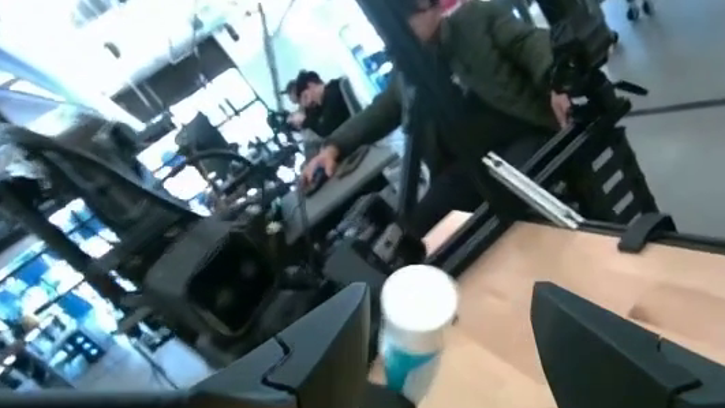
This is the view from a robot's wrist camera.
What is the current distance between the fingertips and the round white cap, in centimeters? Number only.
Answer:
2.3
